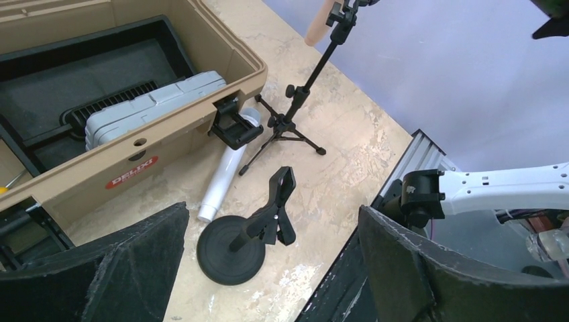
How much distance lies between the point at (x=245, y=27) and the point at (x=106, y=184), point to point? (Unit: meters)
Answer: 0.530 meters.
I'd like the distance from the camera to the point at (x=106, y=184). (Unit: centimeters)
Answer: 36.9 centimeters.
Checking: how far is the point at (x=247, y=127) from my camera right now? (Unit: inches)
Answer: 16.5 inches.
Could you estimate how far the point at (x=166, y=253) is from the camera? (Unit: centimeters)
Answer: 11.8 centimeters.
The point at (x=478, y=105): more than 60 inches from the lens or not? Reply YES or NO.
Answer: NO.
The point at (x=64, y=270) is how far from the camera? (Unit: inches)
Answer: 2.6 inches.
